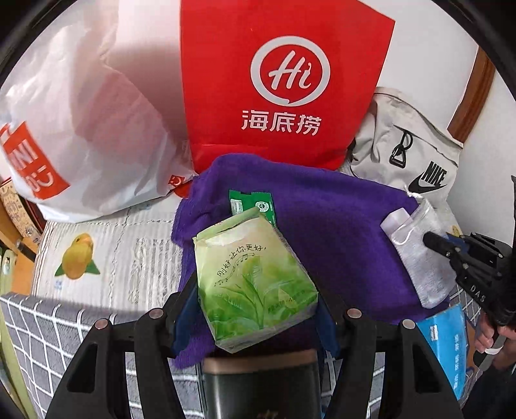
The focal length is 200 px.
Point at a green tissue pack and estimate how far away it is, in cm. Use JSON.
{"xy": [255, 277], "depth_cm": 9.5}
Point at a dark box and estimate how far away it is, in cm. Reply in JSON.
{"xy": [261, 384], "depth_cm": 9.6}
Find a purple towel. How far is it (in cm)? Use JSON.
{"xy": [339, 226], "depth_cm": 24.3}
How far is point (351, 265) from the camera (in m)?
0.21
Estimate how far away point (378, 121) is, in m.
0.23
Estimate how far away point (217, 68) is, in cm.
15.0
